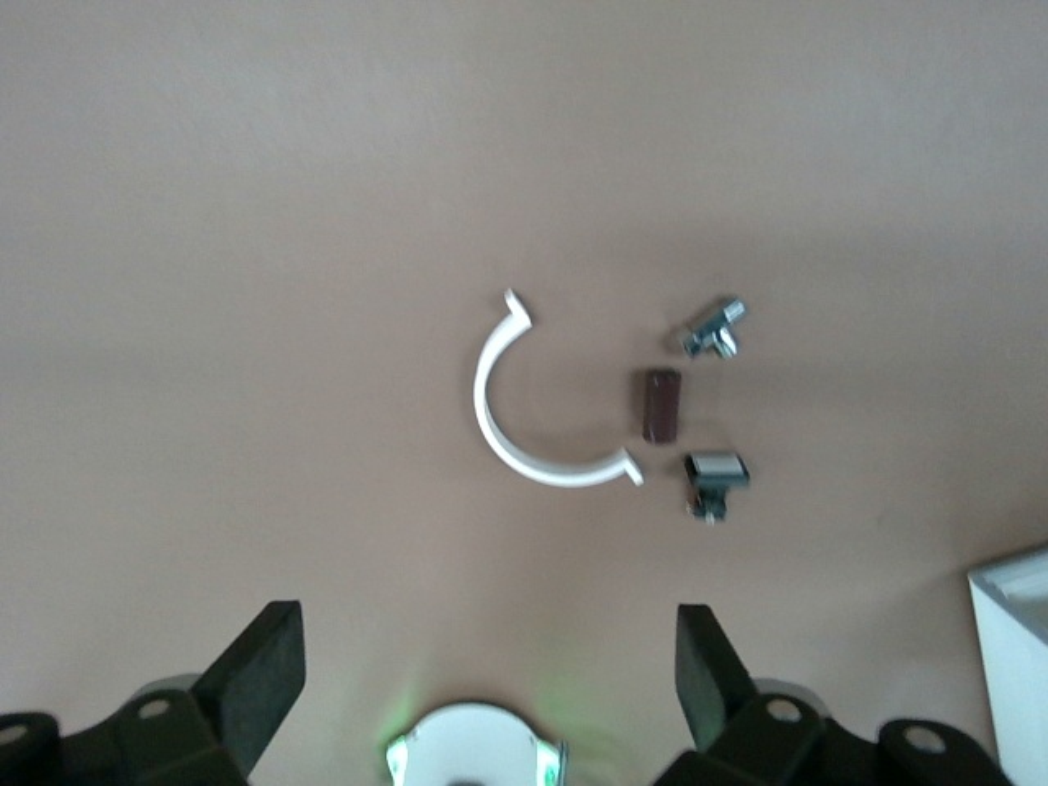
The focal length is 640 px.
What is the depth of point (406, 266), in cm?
51.4
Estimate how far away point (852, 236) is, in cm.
50.8
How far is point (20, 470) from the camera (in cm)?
57.7
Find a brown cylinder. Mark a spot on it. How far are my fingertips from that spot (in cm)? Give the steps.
Where the fingertips would meet: at (489, 639), depth ≈ 16.4 cm
Brown cylinder: at (660, 380), depth ≈ 52.6 cm
Forward = object depth − fingertip depth = 52.6 − 16.4 = 36.2 cm
Right of the fingertips ≈ 11.9 cm
Down from the fingertips ≈ -7.8 cm
Distance = √(forward² + right² + down²) = √(36.2² + 11.9² + (-7.8)²) = 38.9 cm
